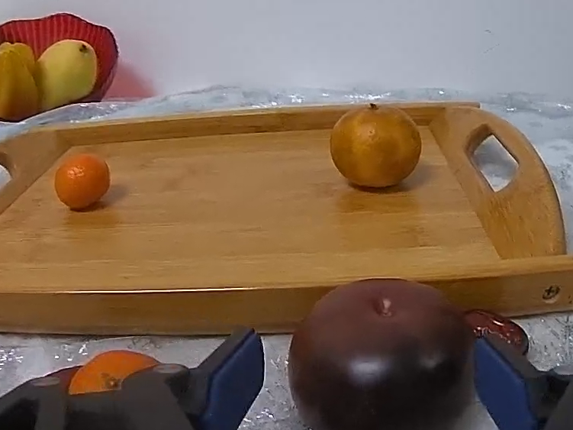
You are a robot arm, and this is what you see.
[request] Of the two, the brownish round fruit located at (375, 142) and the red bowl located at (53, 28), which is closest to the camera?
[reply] Pretty sure it's the brownish round fruit.
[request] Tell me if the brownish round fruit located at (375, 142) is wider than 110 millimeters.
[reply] no
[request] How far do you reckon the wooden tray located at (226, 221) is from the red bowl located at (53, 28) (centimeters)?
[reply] Around 55.7 centimeters.
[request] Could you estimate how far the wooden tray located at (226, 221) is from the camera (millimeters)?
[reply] It's about 307 millimeters away.
